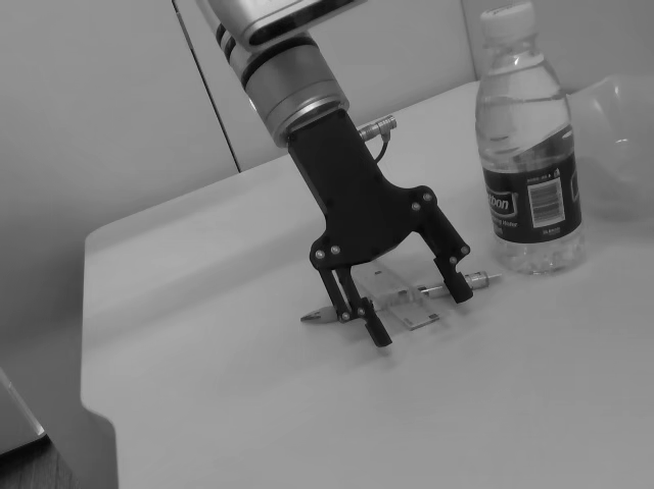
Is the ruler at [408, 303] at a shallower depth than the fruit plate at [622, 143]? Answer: yes
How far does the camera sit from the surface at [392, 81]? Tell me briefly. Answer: 0.893 metres from the camera.
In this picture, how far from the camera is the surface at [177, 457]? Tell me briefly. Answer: Looks like 0.374 metres.
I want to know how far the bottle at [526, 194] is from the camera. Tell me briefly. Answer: It's roughly 0.405 metres from the lens.
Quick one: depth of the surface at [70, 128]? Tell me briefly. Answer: Estimated at 0.768 metres.
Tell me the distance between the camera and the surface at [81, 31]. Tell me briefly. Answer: I'd estimate 0.734 metres.
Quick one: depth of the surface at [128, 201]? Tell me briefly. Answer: The depth is 0.824 metres.
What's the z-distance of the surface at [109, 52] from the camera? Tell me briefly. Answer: Around 0.753 metres.
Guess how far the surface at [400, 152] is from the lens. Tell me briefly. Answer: It's about 0.741 metres away.
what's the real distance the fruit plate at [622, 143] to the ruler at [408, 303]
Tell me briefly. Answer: Roughly 0.281 metres.
